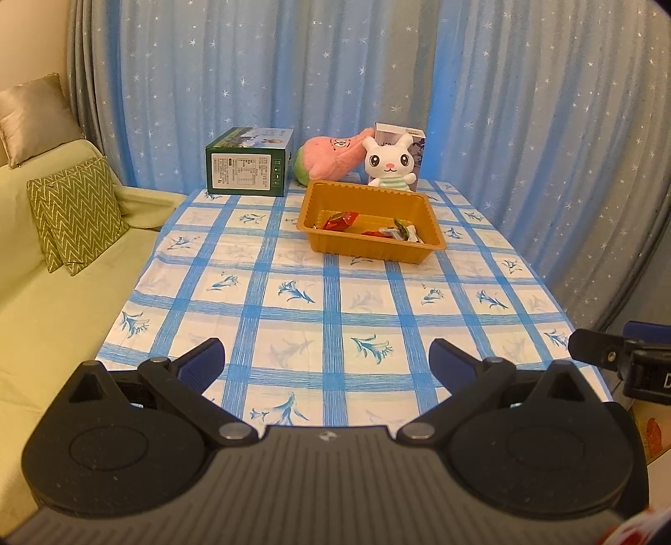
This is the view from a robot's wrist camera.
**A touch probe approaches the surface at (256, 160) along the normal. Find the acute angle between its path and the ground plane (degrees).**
4

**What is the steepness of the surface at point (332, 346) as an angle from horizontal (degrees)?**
0

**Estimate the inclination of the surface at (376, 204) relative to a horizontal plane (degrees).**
82

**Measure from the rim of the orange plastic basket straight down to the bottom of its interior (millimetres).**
64

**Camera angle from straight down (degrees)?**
52

